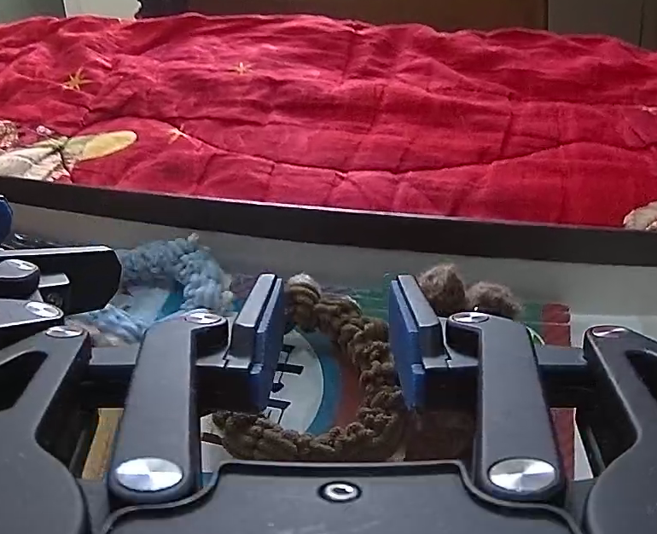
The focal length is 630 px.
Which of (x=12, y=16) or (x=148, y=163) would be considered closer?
(x=148, y=163)

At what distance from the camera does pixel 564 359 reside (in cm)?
9.0

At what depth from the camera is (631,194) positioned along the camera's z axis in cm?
30.0

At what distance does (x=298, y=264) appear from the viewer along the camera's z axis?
254mm

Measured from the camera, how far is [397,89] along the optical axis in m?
0.393

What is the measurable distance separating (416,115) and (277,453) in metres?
0.251

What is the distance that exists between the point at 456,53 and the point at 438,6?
19.9cm

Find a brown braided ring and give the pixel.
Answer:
[343,384]

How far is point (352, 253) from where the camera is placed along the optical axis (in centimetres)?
24.7

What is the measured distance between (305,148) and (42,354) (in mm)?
287

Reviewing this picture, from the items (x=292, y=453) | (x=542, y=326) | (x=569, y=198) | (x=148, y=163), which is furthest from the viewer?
(x=148, y=163)

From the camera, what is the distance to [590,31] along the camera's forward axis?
1177 mm

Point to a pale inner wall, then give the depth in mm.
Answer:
(625, 281), 226 mm

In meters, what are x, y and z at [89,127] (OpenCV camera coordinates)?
(-0.163, -0.089, 0.403)

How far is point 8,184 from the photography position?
0.901 ft

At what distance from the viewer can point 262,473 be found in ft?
0.208

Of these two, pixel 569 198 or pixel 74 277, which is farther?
pixel 569 198

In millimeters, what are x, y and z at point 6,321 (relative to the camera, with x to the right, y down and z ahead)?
(-60, 13, 110)

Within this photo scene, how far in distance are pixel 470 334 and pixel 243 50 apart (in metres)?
0.414
